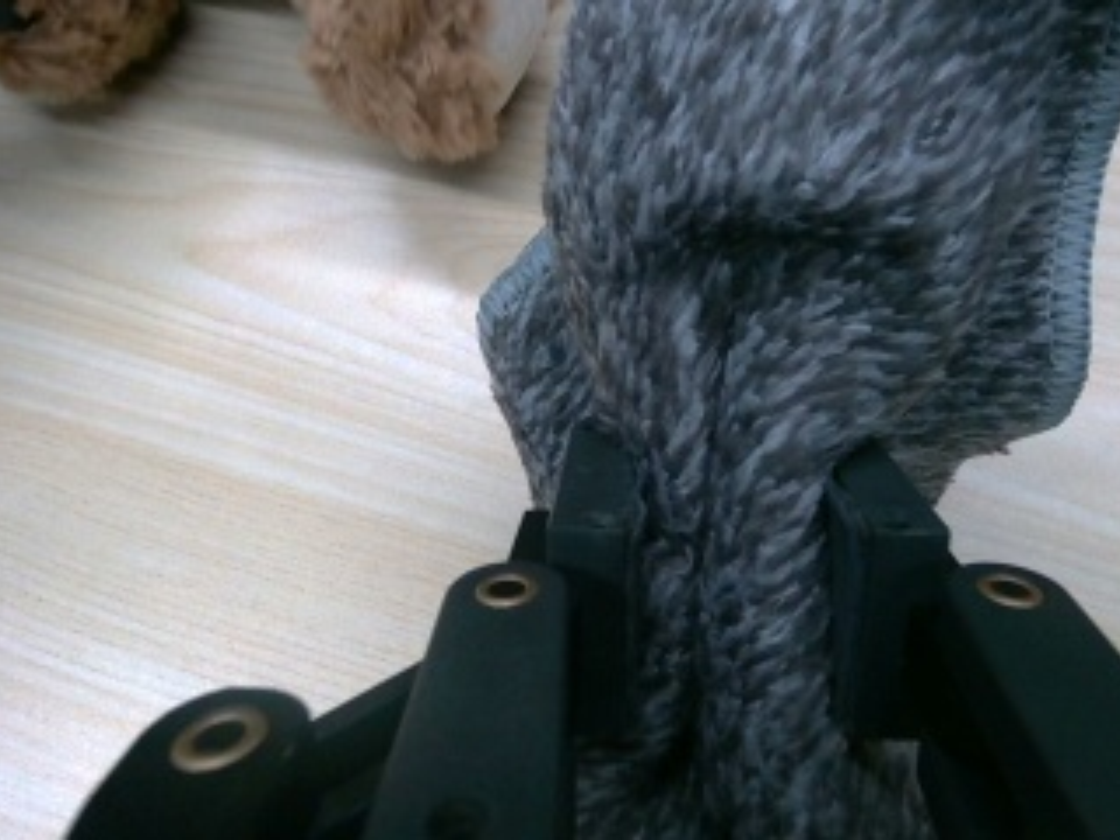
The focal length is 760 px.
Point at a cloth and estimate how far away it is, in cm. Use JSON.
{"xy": [817, 264], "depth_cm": 8.1}
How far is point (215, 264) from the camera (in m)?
0.204
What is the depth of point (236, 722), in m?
0.060
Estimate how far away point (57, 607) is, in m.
0.172
